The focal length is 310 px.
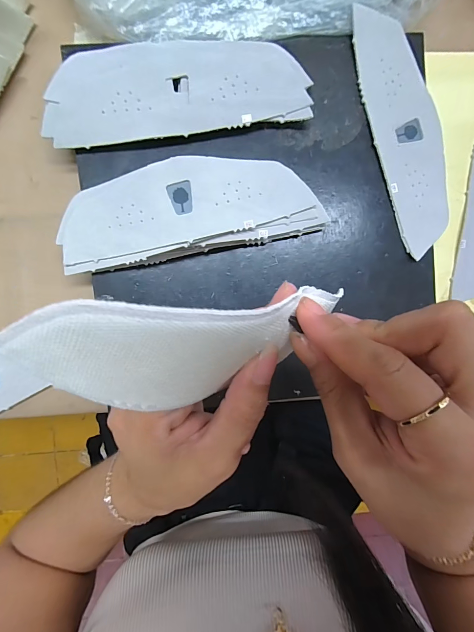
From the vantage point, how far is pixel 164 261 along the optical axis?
0.263 meters

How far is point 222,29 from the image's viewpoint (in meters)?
0.254

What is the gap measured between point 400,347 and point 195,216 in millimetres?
173

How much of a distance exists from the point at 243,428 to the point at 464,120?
36.0 centimetres

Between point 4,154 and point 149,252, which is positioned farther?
point 4,154

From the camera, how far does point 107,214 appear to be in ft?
0.782

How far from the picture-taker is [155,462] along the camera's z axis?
0.131 meters

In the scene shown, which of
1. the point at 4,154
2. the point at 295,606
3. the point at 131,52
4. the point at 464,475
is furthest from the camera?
the point at 4,154

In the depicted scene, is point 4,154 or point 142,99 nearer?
point 142,99

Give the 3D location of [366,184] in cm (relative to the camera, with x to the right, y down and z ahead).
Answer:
(11.2, -11.4, 27.1)

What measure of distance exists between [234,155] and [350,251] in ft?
0.424

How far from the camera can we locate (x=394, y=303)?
278 millimetres

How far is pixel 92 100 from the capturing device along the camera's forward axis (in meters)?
0.241

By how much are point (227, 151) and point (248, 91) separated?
0.147ft

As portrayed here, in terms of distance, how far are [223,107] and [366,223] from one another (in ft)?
0.495

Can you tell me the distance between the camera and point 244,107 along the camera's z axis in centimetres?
24.8

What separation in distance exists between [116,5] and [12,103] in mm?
119

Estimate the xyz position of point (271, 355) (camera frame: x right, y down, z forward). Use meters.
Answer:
(0.015, 0.017, 0.137)

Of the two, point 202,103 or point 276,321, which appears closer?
point 276,321

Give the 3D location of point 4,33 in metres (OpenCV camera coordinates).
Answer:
(-0.188, -0.229, 0.256)

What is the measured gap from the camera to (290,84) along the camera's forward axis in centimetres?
24.7

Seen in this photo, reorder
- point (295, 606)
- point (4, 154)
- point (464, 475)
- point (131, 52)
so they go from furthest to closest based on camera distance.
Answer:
1. point (4, 154)
2. point (131, 52)
3. point (295, 606)
4. point (464, 475)

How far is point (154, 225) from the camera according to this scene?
0.236 metres
